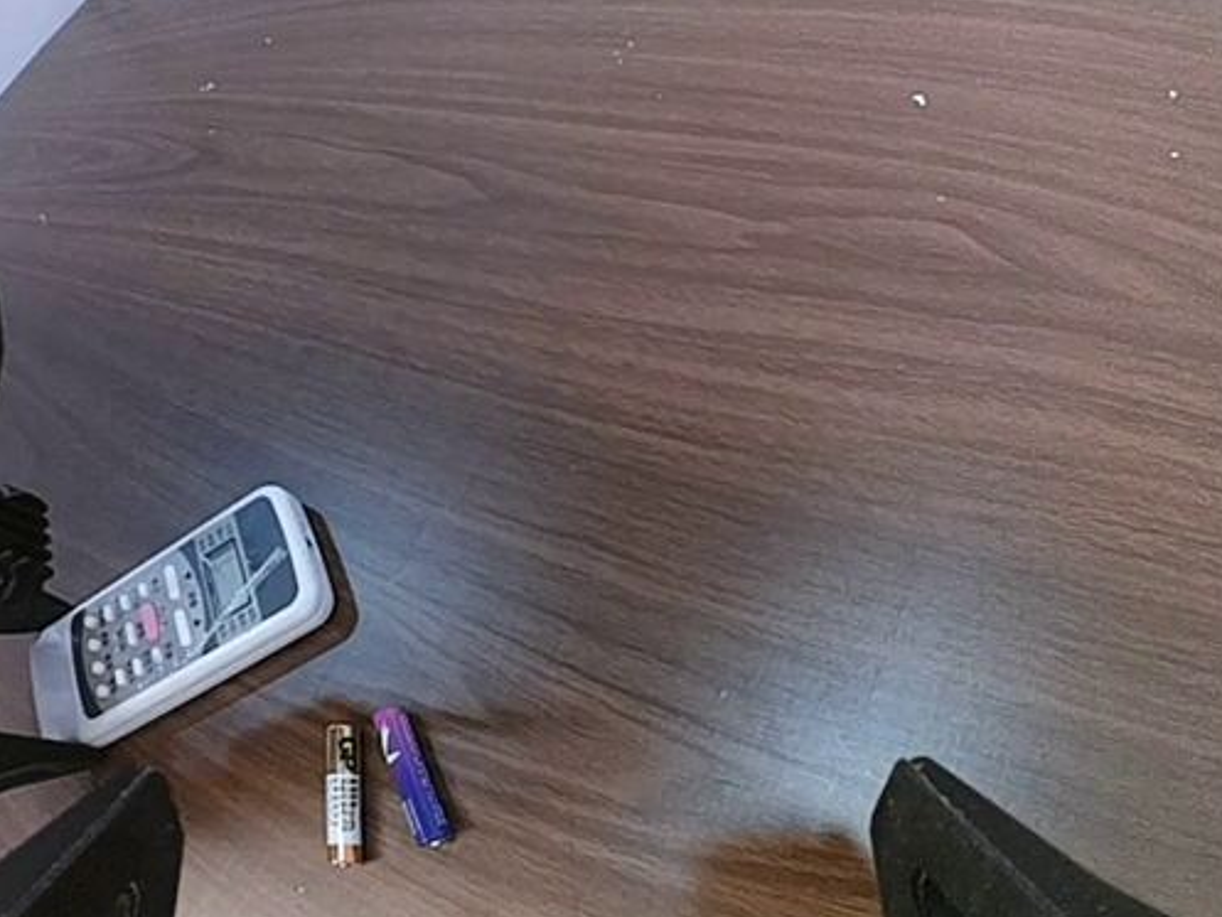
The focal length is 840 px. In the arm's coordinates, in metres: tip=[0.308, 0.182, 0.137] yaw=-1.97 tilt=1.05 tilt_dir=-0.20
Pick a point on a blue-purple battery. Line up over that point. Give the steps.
Blue-purple battery: pixel (397, 736)
Spot straight below the gripper: (693, 853)
Gap right in the image ~ -0.082 m
Gap up in the image ~ 0.037 m
Image right, in the arm's axes = (cos(yaw), sin(yaw)) = (cos(-1.97), sin(-1.97)) = (-0.389, -0.921)
Image up, in the arm's axes = (-sin(yaw), cos(yaw)) = (0.921, -0.389)
Move = gap right * image right + gap up * image up = -0.082 * (-0.389, -0.921) + 0.037 * (0.921, -0.389) = (0.066, 0.061) m
New position = tip + move = (0.308, 0.182) + (0.066, 0.061) = (0.374, 0.243) m
Distance to move = sqrt(0.066**2 + 0.061**2) = 0.090 m
Already lined up (within 0.02 m)? 0.090 >= 0.02, so no
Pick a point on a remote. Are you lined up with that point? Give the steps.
Remote: pixel (239, 588)
Spot straight below the gripper: (693, 853)
Gap right in the image ~ -0.138 m
Gap up in the image ~ 0.085 m
Image right, in the arm's axes = (cos(yaw), sin(yaw)) = (cos(-1.97), sin(-1.97)) = (-0.389, -0.921)
Image up, in the arm's axes = (-sin(yaw), cos(yaw)) = (0.921, -0.389)
Move = gap right * image right + gap up * image up = -0.138 * (-0.389, -0.921) + 0.085 * (0.921, -0.389) = (0.132, 0.094) m
New position = tip + move = (0.308, 0.182) + (0.132, 0.094) = (0.440, 0.276) m
Distance to move = sqrt(0.132**2 + 0.094**2) = 0.162 m
Lined up (within 0.02 m)? 0.162 >= 0.02, so no
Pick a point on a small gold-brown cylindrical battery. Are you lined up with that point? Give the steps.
Small gold-brown cylindrical battery: pixel (342, 748)
Spot straight below the gripper: (693, 853)
Gap right in the image ~ -0.100 m
Gap up in the image ~ 0.034 m
Image right, in the arm's axes = (cos(yaw), sin(yaw)) = (cos(-1.97), sin(-1.97)) = (-0.389, -0.921)
Image up, in the arm's axes = (-sin(yaw), cos(yaw)) = (0.921, -0.389)
Move = gap right * image right + gap up * image up = -0.100 * (-0.389, -0.921) + 0.034 * (0.921, -0.389) = (0.070, 0.079) m
New position = tip + move = (0.308, 0.182) + (0.070, 0.079) = (0.378, 0.261) m
Distance to move = sqrt(0.070**2 + 0.079**2) = 0.106 m
Lined up (within 0.02 m)? 0.106 >= 0.02, so no
